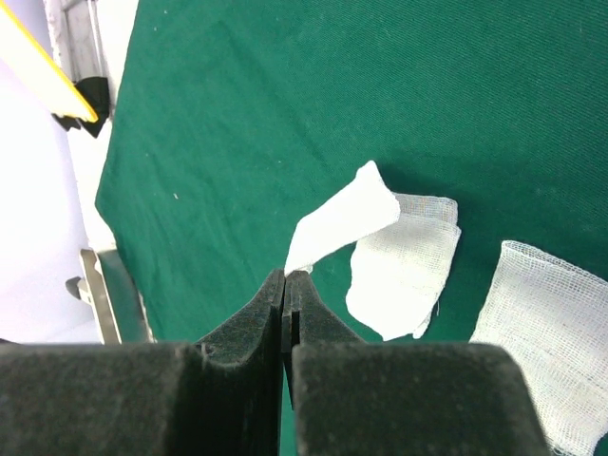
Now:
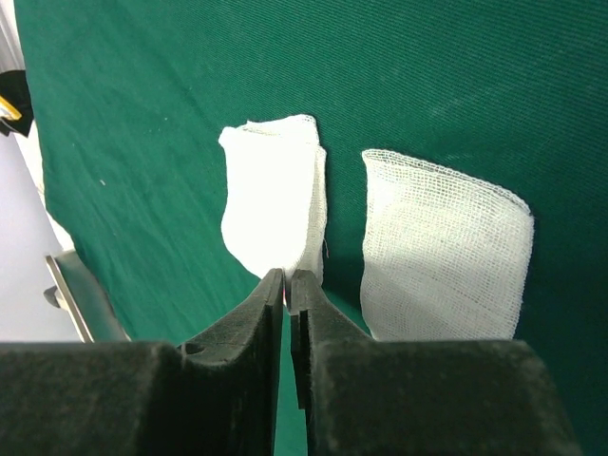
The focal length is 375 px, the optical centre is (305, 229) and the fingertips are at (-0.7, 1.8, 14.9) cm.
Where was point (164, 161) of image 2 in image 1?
[265, 195]
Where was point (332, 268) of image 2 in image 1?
[440, 324]
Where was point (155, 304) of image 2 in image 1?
[202, 315]
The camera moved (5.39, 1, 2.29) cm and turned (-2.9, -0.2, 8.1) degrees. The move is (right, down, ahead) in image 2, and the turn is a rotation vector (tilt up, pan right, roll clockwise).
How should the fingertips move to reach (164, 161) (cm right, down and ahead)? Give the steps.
Same point in image 1: (265, 195)
Lens distortion: small
Without the rotation = (265, 195) rotated by (2.9, 0.2, -8.1) degrees = (260, 182)
Disparity in x = 260 − 164 = 96 px
Pixels from centre = 260 − 305 = -45 px
Depth = (focal length × move right − pixels from centre × move ahead) / disparity = (375 × 5.39 − (-45) × 2.29) / 96 = (2021.25 − (-103.05)) / 96 = 2124.3 / 96 = 22.1 cm
Right of the camera = (x − centre x) × depth / focal length = (164 − 305) × 22.1 / 375 = -8.3 cm
Down from the camera = (y − centre y) × depth / focal length = (161 − 229) × 22.1 / 375 = -4.0 cm
From the fingertips = (right, down, depth) − fingertips = (-8.3, -4.0, 22.1) − (-0.7, 1.8, 14.9) = (-7.6, -5.8, 7.2) cm
Between the fingers? no
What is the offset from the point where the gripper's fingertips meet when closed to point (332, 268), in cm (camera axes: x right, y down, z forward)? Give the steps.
Same point in image 1: (440, 324)
Lens distortion: small
Without the rotation = (440, 324) rotated by (2.9, 0.2, -8.1) degrees = (451, 284)
Disparity in x = 451 − 332 = 119 px
Pixels from centre = 451 − 305 = 146 px
Depth = (focal length × move right − pixels from centre × move ahead) / disparity = (375 × 5.39 − 146 × 2.29) / 119 = (2021.25 − 334.34) / 119 = 1686.91 / 119 = 14.2 cm
Right of the camera = (x − centre x) × depth / focal length = (332 − 305) × 14.2 / 375 = 1.0 cm
Down from the camera = (y − centre y) × depth / focal length = (268 − 229) × 14.2 / 375 = 1.5 cm
From the fingertips = (right, down, depth) − fingertips = (1.0, 1.5, 14.2) − (-0.7, 1.8, 14.9) = (1.7, -0.3, -0.7) cm
Between the fingers? yes
